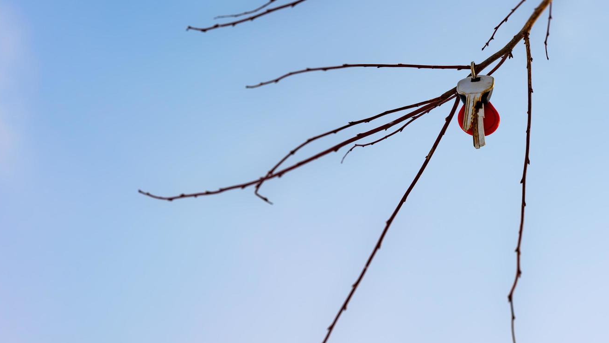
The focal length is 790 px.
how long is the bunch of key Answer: 0.075 m
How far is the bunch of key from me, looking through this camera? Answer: 0.688 m
